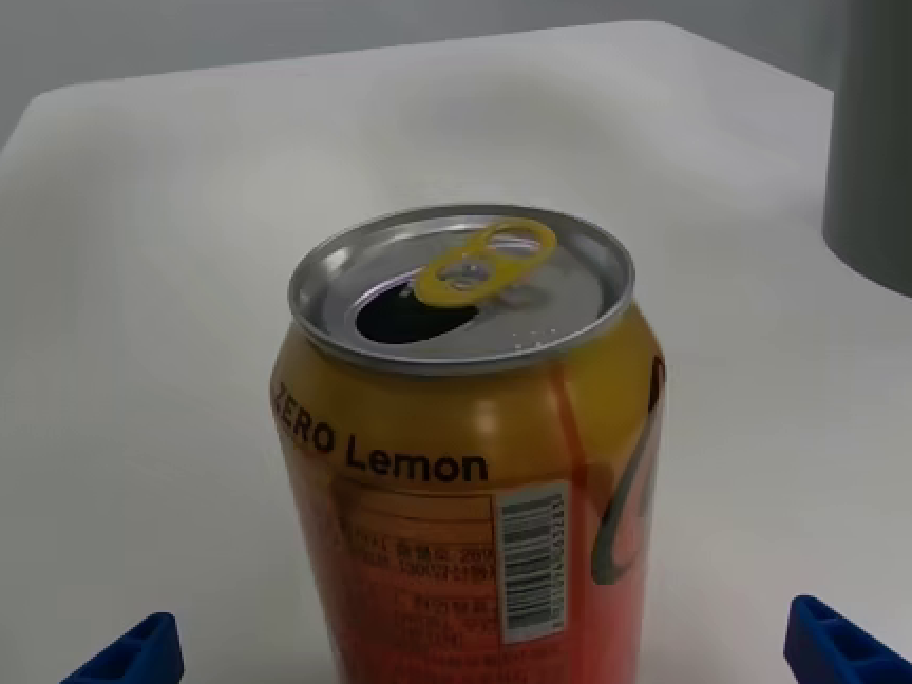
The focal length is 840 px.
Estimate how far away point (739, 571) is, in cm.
24.2
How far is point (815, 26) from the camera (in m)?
1.534
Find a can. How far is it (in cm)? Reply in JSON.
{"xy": [473, 450], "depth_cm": 11.5}
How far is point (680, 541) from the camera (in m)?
0.253
